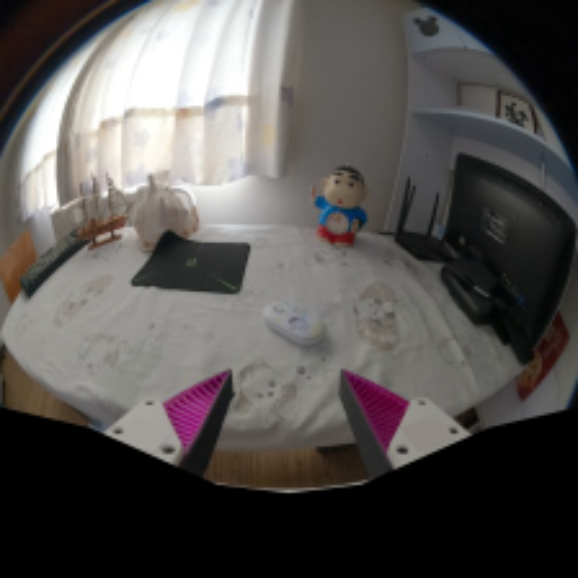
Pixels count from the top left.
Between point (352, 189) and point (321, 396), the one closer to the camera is point (321, 396).
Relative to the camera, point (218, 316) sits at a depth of 35.8 cm.
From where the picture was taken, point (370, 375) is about 29.0 cm away.
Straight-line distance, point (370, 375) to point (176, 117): 91.8 cm.
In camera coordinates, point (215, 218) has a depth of 91.0 cm.
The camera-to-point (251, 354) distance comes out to 30.5 cm.
